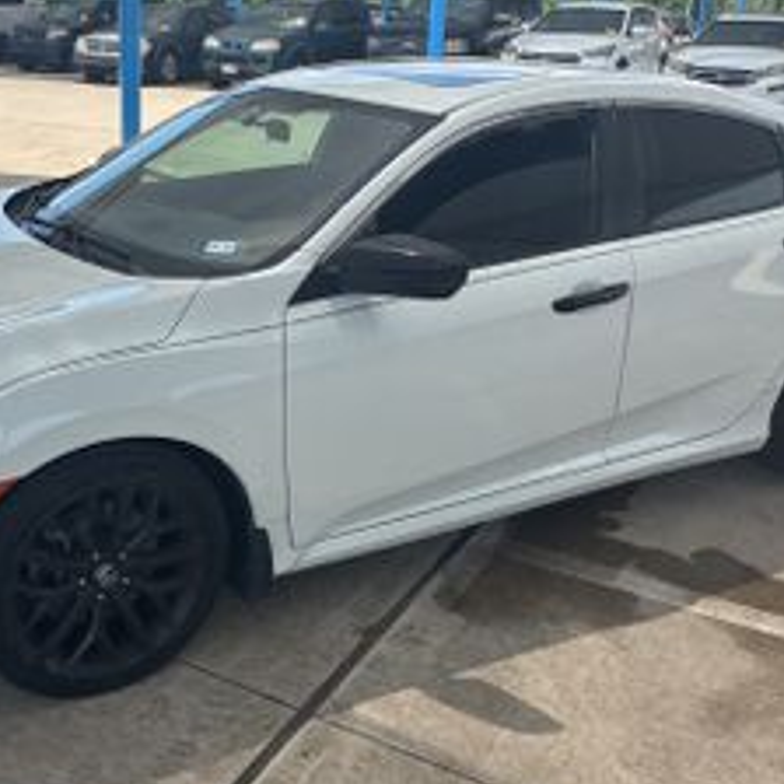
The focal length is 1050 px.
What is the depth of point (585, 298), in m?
2.907
